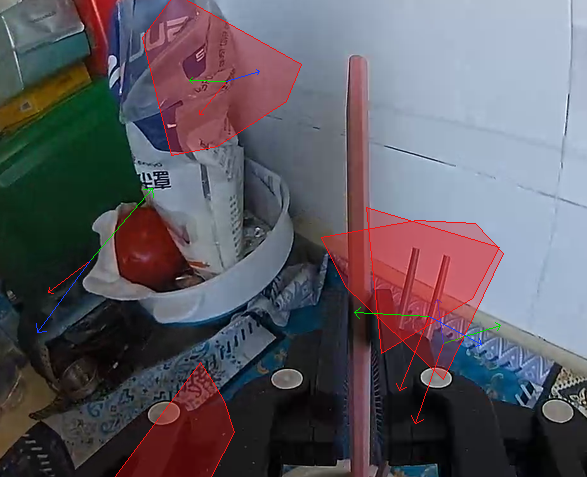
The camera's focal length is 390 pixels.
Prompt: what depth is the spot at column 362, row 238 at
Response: About 126 millimetres.

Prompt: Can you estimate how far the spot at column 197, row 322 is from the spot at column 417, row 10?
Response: About 300 millimetres.

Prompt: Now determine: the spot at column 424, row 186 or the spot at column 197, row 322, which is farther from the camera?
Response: The spot at column 197, row 322.

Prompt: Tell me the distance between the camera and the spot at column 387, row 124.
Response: About 251 millimetres.

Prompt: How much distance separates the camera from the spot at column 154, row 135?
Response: About 246 millimetres.

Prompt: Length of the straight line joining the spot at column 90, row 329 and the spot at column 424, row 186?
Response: About 353 millimetres.

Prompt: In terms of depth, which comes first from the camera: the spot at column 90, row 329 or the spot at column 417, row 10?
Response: The spot at column 417, row 10.

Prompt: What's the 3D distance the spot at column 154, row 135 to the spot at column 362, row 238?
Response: About 181 millimetres.

